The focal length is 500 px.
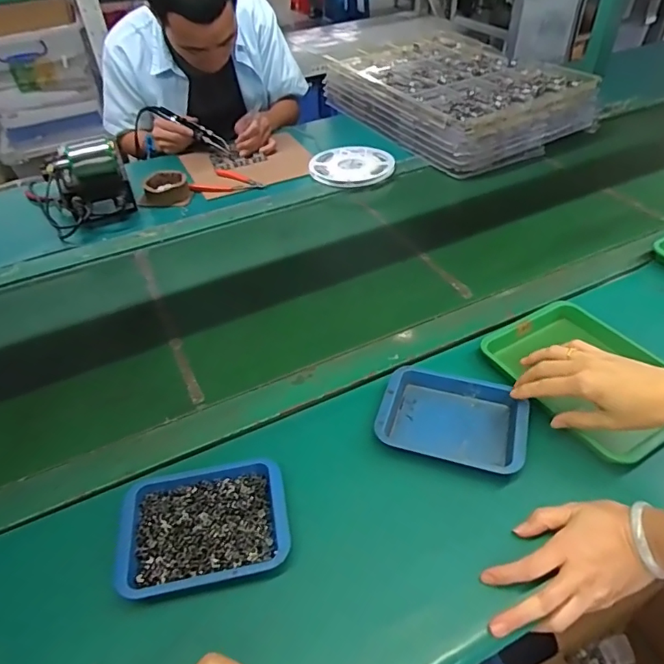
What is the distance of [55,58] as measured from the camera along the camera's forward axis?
201.0cm

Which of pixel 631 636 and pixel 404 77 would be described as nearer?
pixel 631 636

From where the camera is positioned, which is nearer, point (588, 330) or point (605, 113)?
point (588, 330)

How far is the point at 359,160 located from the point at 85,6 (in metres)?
1.518

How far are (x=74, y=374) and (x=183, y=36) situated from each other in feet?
2.224

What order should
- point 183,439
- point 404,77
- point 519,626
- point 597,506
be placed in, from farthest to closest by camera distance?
1. point 404,77
2. point 183,439
3. point 597,506
4. point 519,626

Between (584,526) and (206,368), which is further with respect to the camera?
(206,368)

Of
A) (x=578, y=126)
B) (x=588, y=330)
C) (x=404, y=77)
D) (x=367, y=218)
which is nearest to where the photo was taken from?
(x=588, y=330)

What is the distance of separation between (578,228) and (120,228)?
0.808m

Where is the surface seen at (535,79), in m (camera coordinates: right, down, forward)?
(0.464, -0.576, 1.144)

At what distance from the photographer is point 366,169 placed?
1047 millimetres

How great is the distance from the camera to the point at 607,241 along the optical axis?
0.802m

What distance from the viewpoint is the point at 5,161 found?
206.8 centimetres

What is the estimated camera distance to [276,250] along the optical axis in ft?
3.029

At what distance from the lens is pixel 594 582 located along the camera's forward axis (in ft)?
1.413

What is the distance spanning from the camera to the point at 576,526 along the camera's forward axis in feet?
1.479

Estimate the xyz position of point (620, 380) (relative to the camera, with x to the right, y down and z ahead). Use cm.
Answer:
(27.3, 4.6, 47.5)

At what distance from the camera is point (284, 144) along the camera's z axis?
1.139 m

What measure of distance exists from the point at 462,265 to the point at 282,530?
0.503 metres

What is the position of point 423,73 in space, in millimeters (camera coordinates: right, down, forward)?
(221, -624, 1214)

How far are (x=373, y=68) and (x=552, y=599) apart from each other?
49.64 inches

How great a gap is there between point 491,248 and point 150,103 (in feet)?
2.939

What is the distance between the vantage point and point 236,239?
0.906 meters
